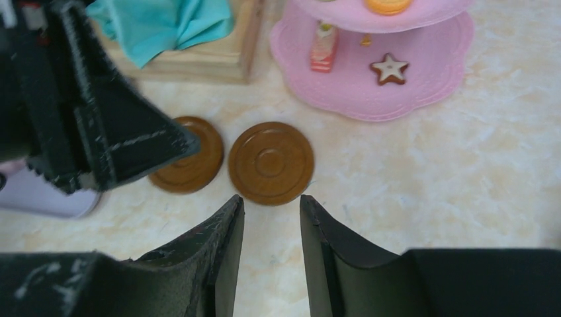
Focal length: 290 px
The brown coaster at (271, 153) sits 215 millimetres from the gripper's fingertips.
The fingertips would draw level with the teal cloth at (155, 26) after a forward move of 328 millimetres.
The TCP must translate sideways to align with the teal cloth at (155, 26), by 175 millimetres left.
